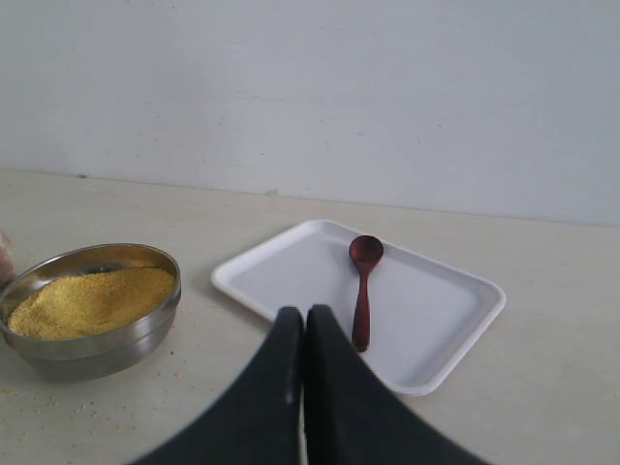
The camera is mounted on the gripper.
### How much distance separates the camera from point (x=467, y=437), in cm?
around 34.4 cm

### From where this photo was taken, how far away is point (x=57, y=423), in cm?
around 35.4 cm

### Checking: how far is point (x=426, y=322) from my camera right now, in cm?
around 45.8 cm

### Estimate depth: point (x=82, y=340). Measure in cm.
around 34.0 cm

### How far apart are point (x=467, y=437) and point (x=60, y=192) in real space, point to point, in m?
around 0.671 m

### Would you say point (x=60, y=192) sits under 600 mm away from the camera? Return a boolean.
false

